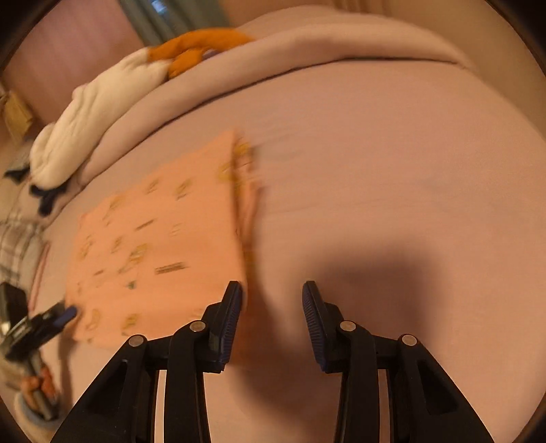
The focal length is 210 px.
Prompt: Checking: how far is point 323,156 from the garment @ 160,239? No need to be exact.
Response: 17 cm.

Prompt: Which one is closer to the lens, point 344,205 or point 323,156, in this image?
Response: Point 344,205.

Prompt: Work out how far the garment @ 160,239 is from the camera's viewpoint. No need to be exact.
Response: 18 cm.

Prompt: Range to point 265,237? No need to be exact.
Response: 16 cm.

